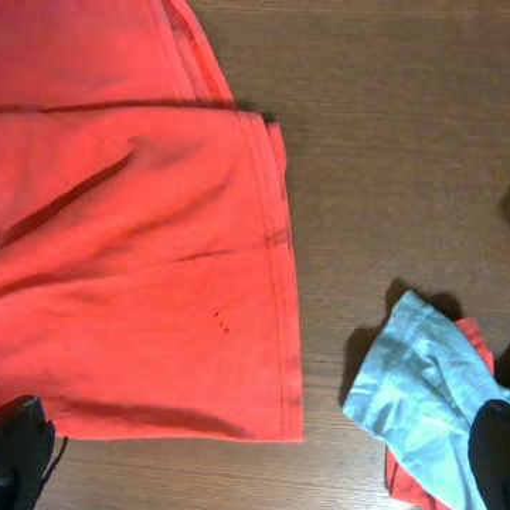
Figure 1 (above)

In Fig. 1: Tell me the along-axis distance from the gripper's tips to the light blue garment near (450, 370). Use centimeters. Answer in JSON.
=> {"answer_cm": 17.1}
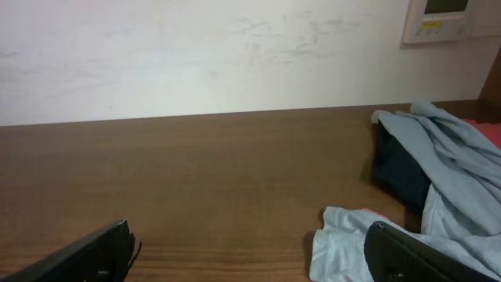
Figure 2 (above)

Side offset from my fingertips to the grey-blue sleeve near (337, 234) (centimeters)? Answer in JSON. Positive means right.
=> {"right_cm": 9.1}
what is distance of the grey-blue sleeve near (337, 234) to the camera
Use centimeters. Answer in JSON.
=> {"answer_cm": 26.2}
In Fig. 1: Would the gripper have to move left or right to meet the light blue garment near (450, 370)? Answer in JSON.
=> {"answer": "right"}
